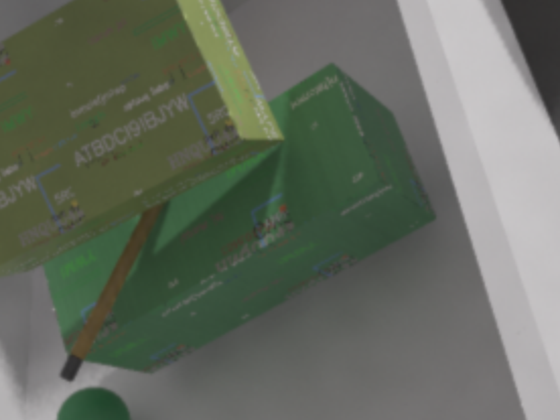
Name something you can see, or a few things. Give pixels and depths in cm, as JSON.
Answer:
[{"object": "pen", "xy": [110, 293], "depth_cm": 53.5}, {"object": "box", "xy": [80, 122], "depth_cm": 48.8}]

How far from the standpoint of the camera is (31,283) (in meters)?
0.774

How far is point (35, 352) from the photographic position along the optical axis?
725 millimetres

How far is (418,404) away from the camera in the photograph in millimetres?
502

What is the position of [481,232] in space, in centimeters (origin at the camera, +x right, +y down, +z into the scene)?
(6.2, 0.7, 31.4)

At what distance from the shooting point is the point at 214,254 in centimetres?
53.2

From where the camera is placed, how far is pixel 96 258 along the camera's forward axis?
570 mm

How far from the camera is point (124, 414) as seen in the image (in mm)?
604

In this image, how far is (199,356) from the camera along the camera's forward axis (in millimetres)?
620

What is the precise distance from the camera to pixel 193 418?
59.4cm
